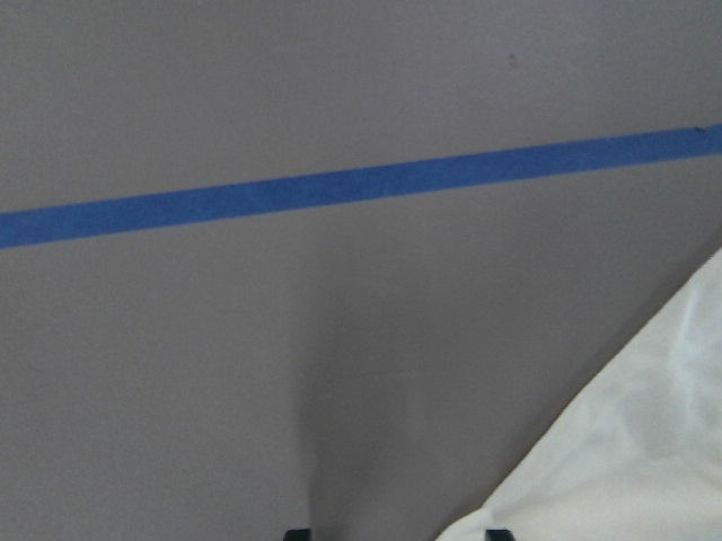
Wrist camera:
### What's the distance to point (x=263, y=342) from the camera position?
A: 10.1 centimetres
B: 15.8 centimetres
B

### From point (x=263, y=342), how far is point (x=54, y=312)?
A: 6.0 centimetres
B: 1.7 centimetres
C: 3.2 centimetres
A

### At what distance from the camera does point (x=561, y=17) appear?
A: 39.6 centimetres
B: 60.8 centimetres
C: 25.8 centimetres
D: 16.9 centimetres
D

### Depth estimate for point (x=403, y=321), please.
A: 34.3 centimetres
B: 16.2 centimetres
B

